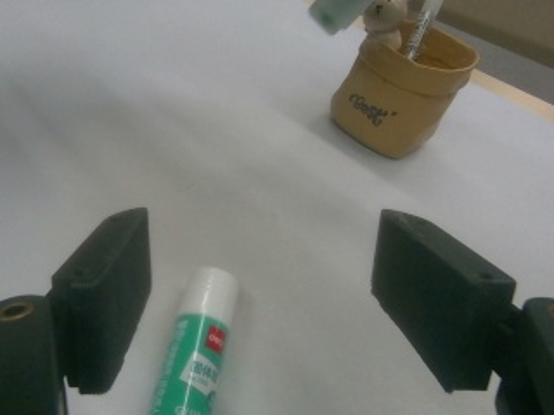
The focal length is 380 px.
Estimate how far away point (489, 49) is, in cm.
140.7
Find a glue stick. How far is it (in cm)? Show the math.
Pixel: (191, 369)
Opposite edges: (173, 338), (222, 353)
Apparent size = sqrt((222 - 173)**2 + (353 - 338)**2) = 51 px
Actual size ~ 2.1 cm
Depth = focal length * actual size / apparent size = 380 * 2.1 / 51 = 15.6 cm
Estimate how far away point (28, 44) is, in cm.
35.4
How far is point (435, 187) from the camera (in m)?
0.28
